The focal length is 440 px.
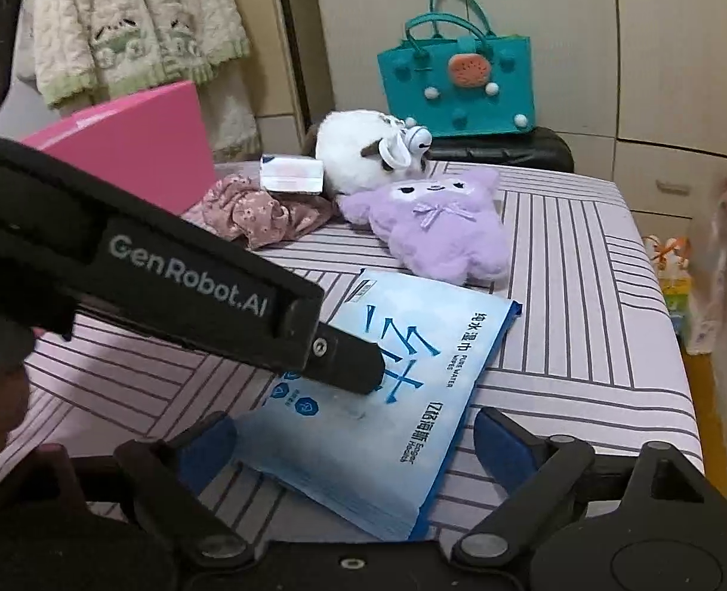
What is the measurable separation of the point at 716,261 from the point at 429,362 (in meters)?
1.06

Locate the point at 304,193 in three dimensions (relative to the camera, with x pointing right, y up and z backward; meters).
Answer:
(-0.038, 0.067, -0.286)

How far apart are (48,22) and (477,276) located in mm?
1019

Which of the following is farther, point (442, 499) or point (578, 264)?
point (578, 264)

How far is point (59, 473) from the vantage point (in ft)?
0.21

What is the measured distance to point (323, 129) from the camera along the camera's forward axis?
31.4 cm

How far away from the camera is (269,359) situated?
0.307ft

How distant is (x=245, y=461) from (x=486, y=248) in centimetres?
14.9

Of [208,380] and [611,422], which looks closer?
[611,422]

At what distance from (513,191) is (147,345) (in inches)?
11.14

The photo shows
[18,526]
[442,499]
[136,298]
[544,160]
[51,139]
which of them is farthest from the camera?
[544,160]

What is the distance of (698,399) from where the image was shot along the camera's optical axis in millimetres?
873

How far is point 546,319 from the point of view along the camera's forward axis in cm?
20.5

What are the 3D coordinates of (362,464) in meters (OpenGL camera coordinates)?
(0.000, -0.053, -0.134)

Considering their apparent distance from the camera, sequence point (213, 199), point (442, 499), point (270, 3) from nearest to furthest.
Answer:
point (442, 499) < point (213, 199) < point (270, 3)

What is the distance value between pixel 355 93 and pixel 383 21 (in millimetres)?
200

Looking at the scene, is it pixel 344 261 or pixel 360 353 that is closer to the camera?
pixel 360 353

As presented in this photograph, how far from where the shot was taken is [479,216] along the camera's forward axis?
0.762 feet

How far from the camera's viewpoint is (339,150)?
0.961 ft

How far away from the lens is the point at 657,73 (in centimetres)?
77.2

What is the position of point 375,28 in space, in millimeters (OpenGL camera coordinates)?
(31, 632, -920)

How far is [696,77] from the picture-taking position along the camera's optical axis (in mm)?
735

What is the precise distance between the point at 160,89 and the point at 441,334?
14.10 inches
